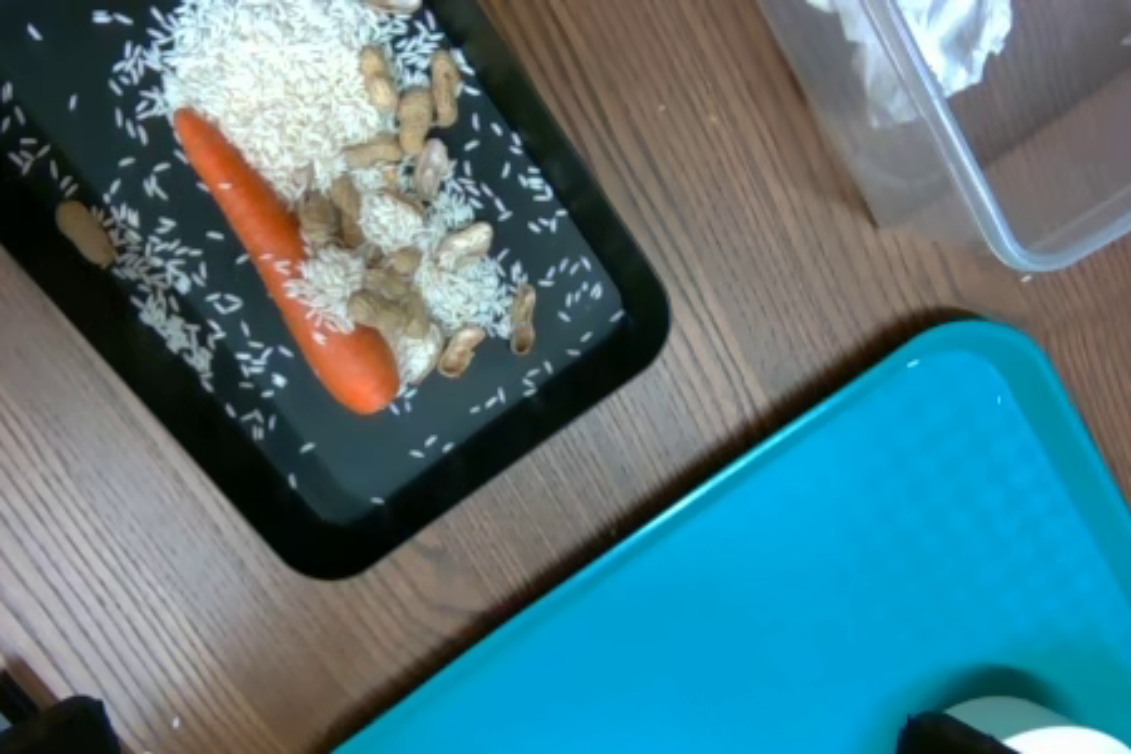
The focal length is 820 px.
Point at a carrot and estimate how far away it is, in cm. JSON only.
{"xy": [350, 360], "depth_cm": 32.3}
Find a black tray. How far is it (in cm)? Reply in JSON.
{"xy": [335, 501], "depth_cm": 36.6}
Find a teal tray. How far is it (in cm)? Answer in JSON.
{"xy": [903, 566], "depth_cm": 39.8}
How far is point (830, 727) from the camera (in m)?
0.420
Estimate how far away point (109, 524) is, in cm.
36.2
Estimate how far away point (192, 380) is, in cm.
34.5
